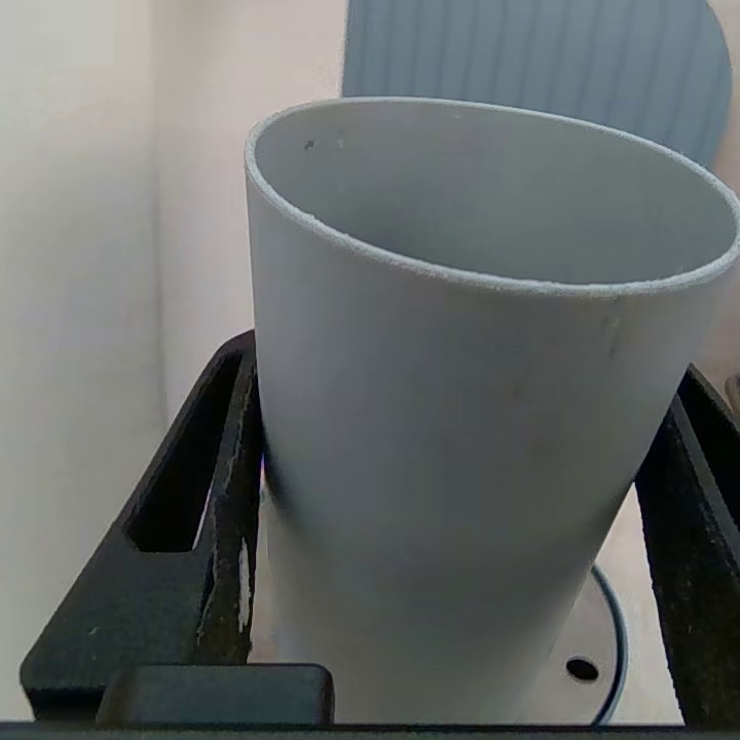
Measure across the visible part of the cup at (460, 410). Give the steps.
Real size ≈ 5.6 cm
Edge pixels: (262, 410), (665, 410)
Size in pixels = 665 - 262 = 403 px
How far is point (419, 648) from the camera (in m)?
0.10
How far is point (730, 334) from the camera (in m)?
1.06
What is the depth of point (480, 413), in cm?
7.7
